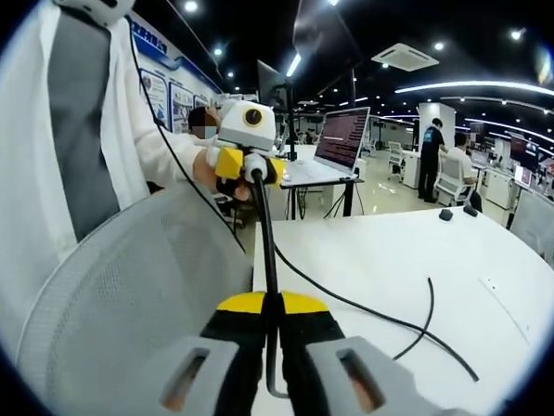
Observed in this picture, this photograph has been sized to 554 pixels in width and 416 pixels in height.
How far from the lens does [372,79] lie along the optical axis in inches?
142.68

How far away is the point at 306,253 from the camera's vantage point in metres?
0.48

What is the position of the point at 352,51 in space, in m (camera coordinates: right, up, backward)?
(0.211, 0.437, -0.387)

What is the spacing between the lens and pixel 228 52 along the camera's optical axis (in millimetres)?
3007

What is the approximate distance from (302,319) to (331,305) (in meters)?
0.30

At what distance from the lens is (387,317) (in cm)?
27.2

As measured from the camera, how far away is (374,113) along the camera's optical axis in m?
4.72

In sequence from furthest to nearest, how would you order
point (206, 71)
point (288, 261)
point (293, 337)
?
point (206, 71), point (288, 261), point (293, 337)

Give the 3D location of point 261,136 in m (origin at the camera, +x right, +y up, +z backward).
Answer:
(-0.018, 0.082, -0.216)

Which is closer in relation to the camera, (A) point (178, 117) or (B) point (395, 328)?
(B) point (395, 328)

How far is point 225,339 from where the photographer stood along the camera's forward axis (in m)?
0.06

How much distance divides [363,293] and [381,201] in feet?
9.27

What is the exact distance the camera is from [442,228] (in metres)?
0.54

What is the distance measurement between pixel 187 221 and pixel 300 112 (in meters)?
5.00

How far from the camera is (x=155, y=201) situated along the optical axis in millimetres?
254

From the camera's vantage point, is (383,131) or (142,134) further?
(383,131)

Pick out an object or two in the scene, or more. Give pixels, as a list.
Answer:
- gland (255,167)
- mesh chair (137,298)
- cable (268,251)

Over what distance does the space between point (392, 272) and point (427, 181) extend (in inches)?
128.19
